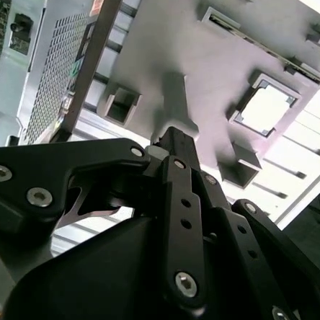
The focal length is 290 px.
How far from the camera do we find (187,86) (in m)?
0.33

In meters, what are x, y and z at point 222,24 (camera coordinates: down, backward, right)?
(-0.131, -0.276, 0.060)

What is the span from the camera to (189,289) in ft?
0.21

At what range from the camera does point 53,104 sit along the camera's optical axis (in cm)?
25.8

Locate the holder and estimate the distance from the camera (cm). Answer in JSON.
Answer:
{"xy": [215, 71], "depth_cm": 31.9}

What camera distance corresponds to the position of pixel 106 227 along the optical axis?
0.45 meters

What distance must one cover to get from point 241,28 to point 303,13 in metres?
0.06

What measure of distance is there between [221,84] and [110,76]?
0.415ft

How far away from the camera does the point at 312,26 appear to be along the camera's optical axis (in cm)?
29.2

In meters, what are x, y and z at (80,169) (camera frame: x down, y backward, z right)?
(0.003, -0.089, -0.025)

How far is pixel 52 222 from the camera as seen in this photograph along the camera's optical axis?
70mm

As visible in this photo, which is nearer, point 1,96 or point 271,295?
point 271,295

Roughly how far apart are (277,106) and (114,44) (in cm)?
19.3

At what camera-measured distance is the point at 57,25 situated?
0.17 meters

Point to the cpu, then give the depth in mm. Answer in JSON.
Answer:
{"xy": [265, 109], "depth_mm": 324}

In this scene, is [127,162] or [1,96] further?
[1,96]

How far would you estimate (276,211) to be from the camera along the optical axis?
429 mm

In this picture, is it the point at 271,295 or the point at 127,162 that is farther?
the point at 127,162

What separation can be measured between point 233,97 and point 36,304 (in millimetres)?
318
